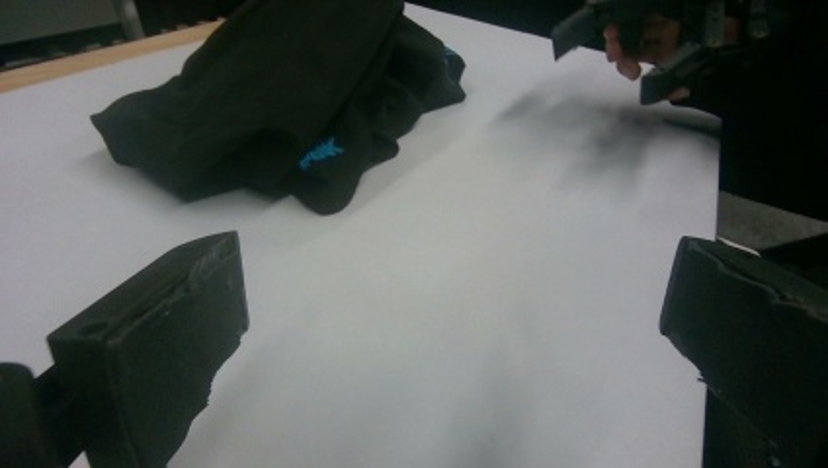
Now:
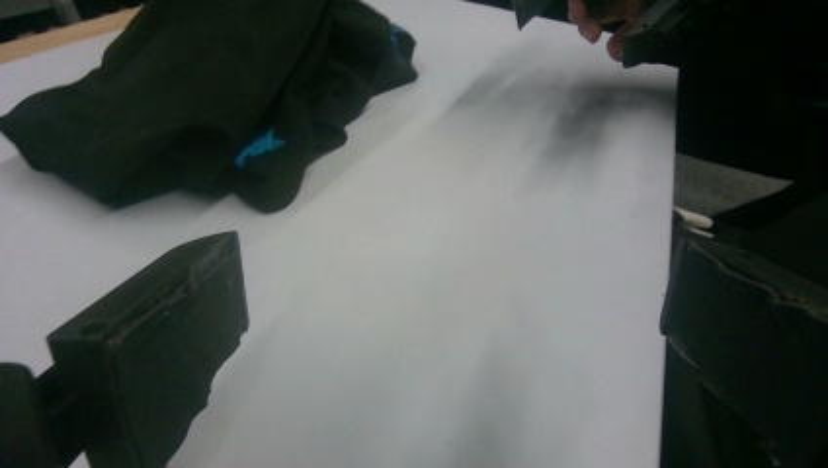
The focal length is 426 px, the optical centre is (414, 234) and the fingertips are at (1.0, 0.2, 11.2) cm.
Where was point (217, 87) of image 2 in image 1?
[289, 96]
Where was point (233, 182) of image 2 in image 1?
[293, 184]
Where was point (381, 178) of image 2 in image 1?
[430, 189]
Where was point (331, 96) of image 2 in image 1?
[385, 111]
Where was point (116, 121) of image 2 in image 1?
[195, 123]
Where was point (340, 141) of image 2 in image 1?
[393, 152]
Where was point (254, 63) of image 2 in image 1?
[324, 76]
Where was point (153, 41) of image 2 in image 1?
[229, 54]
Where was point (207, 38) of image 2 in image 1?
[281, 52]
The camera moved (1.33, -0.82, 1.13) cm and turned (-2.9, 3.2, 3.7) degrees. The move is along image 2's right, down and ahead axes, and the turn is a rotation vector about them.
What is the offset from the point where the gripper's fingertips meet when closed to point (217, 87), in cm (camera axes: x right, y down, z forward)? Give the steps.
Match in image 1: (289, 96)
Lens distortion: small
Without the rotation = (289, 96) rotated by (2.9, -3.2, -3.7) degrees = (250, 78)
Shift in x = 250 - 217 = 33 px
Pixels from centre = 250 - 414 = -164 px
Depth = (focal length * move right - pixels from centre * move ahead) / shift = (426 * 1.33 - (-164) * 1.13) / 33 = (566.58 - (-185.32)) / 33 = 751.9 / 33 = 22.8 cm
Right of the camera = (x - centre x) * depth / focal length = (217 - 414) * 22.8 / 426 = -10.5 cm
Down from the camera = (y - centre y) * depth / focal length = (87 - 234) * 22.8 / 426 = -7.9 cm
Offset = (right, down, depth) - fingertips = (-10.5, -7.9, 22.8) - (1.0, 0.2, 11.2) = (-11.5, -8.1, 11.6) cm
Between the fingers? no
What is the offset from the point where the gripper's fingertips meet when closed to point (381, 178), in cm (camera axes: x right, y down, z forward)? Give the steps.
Match in image 1: (430, 189)
Lens distortion: small
Without the rotation = (430, 189) rotated by (2.9, -3.2, -3.7) degrees = (403, 167)
Shift in x = 403 - 381 = 22 px
Pixels from centre = 403 - 414 = -11 px
Depth = (focal length * move right - pixels from centre * move ahead) / shift = (426 * 1.33 - (-11) * 1.13) / 22 = (566.58 - (-12.43)) / 22 = 579.01 / 22 = 26.3 cm
Right of the camera = (x - centre x) * depth / focal length = (381 - 414) * 26.3 / 426 = -2.0 cm
Down from the camera = (y - centre y) * depth / focal length = (178 - 234) * 26.3 / 426 = -3.5 cm
Offset = (right, down, depth) - fingertips = (-2.0, -3.5, 26.3) - (1.0, 0.2, 11.2) = (-3.0, -3.7, 15.1) cm
Between the fingers? no
